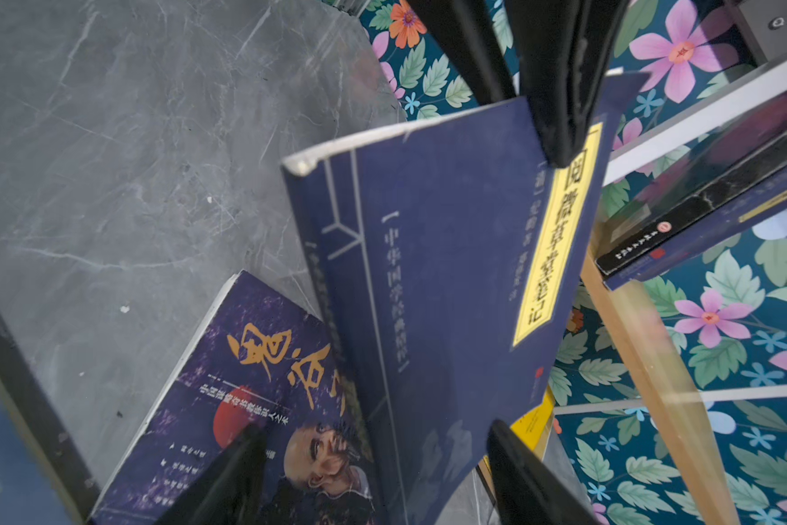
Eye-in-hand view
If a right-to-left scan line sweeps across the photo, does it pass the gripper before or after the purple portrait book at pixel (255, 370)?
before
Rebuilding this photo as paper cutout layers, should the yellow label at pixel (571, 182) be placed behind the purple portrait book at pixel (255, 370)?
no
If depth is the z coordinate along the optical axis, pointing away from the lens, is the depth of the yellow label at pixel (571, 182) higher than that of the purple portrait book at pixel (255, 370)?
no
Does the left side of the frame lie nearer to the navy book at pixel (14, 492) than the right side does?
yes
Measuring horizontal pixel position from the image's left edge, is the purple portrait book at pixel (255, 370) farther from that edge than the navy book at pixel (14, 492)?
yes
